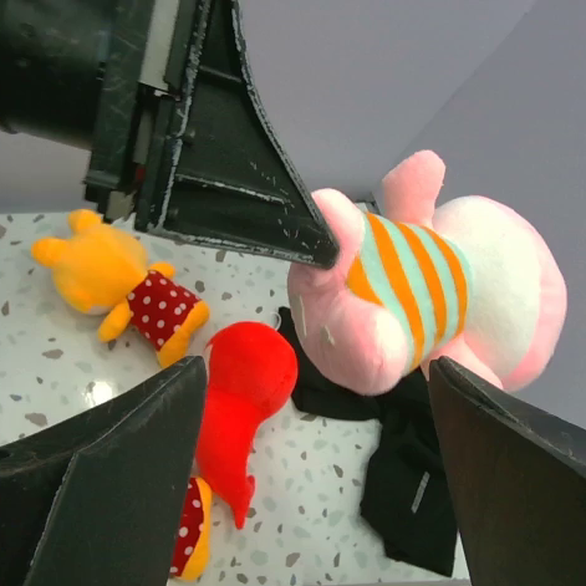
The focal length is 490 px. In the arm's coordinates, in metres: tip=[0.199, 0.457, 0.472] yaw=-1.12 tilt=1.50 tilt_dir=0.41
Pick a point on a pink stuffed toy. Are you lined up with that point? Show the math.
Pink stuffed toy: pixel (457, 280)
Going straight down, the gripper lands at: (109, 556)
Error right in the picture ≈ 0.090 m
Error up in the picture ≈ 0.080 m
Picture right, in the arm's axes = (cos(yaw), sin(yaw)) = (cos(-1.12), sin(-1.12)) = (0.436, -0.900)
Picture up, in the arm's axes = (-sin(yaw), cos(yaw)) = (0.900, 0.436)
Move = error right * picture right + error up * picture up = 0.090 * (0.436, -0.900) + 0.080 * (0.900, 0.436) = (0.111, -0.046) m
Goal = tip + move = (0.199, 0.457) + (0.111, -0.046) = (0.310, 0.411) m
Length of the move = sqrt(0.111^2 + (-0.046)^2) = 0.120 m
Lined up (within 0.02 m)? 0.120 >= 0.02, so no
